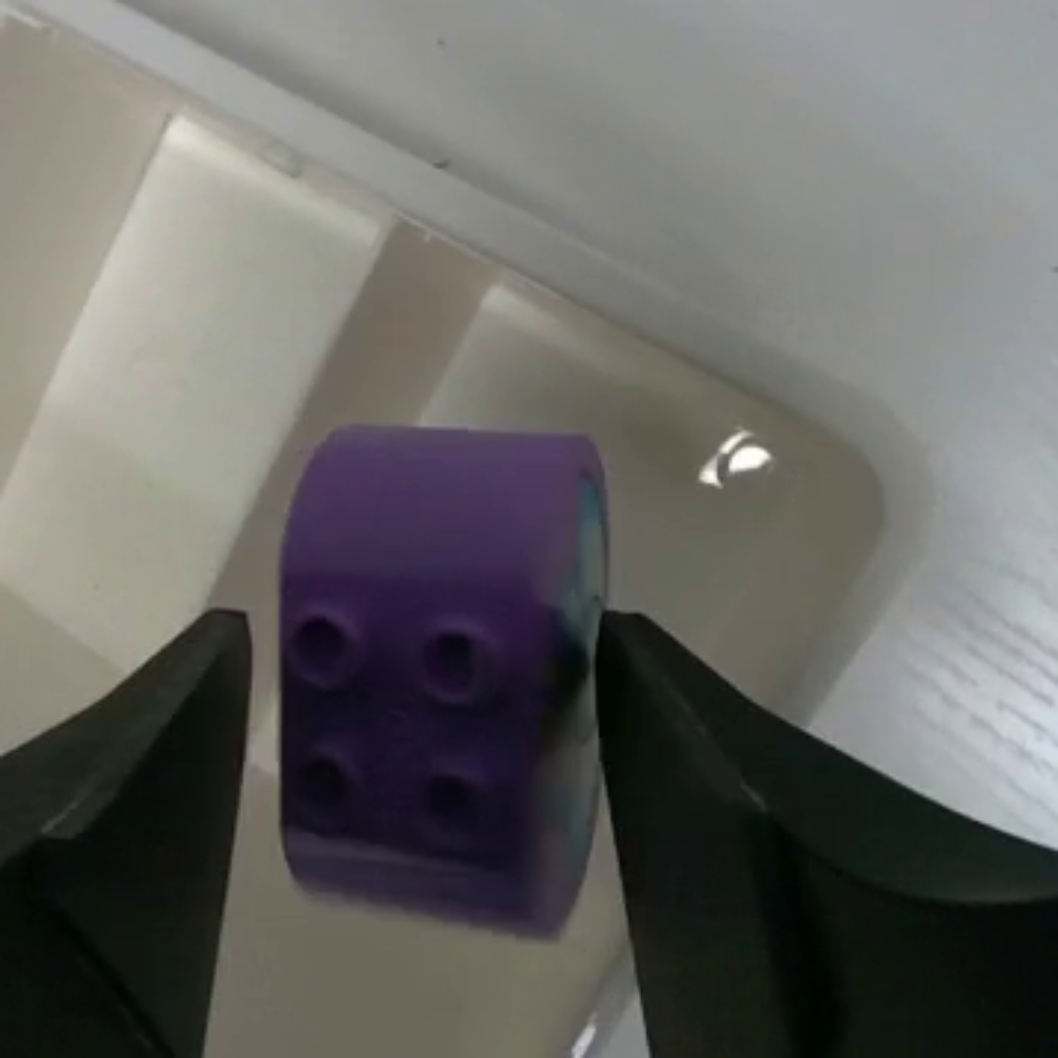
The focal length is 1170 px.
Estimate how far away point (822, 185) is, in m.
0.230
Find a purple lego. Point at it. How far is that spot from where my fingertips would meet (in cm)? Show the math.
Where the fingertips would meet: pixel (420, 637), depth ≈ 14.9 cm
Purple lego: pixel (443, 549), depth ≈ 14.0 cm
Ahead = object depth - fingertip depth = 14.0 - 14.9 = -0.9 cm
Right of the fingertips ≈ 0.3 cm
Down from the fingertips ≈ -1.2 cm
Distance = √(ahead² + right² + down²) = √((-0.9)² + 0.3² + (-1.2)²) = 1.5 cm
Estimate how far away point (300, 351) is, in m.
0.261
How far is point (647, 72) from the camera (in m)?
0.239
